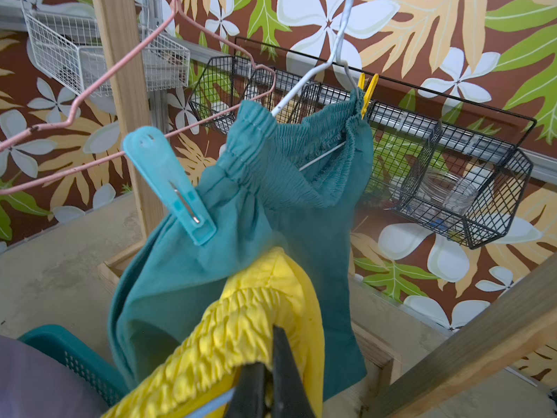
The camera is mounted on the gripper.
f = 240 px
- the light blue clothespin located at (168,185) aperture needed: 1.5 cm
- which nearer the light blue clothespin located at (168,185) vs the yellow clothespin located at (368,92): the light blue clothespin
